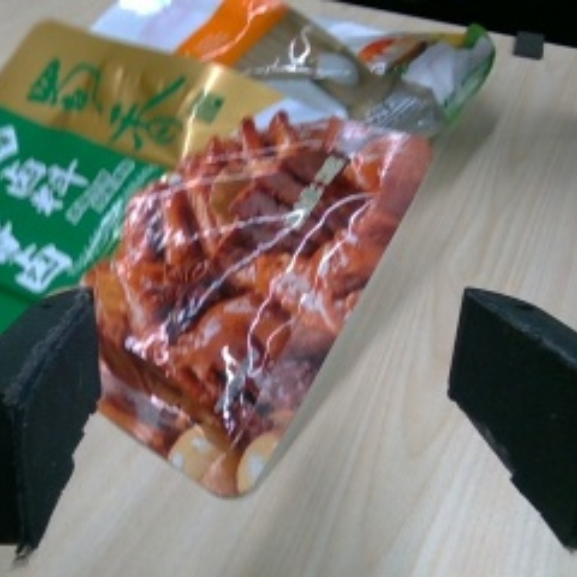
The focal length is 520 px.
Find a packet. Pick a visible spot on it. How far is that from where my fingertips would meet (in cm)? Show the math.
Where the fingertips would meet: pixel (275, 323), depth ≈ 11.4 cm
Packet: pixel (258, 234), depth ≈ 20.7 cm
Forward = object depth - fingertip depth = 20.7 - 11.4 = 9.3 cm
Right of the fingertips ≈ 0.1 cm
Down from the fingertips ≈ -2.9 cm
Distance = sqrt(forward^2 + right^2 + down^2) = sqrt(9.3^2 + 0.1^2 + (-2.9)^2) = 9.7 cm
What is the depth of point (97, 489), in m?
0.17
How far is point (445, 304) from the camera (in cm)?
22.3
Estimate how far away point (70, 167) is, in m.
0.24
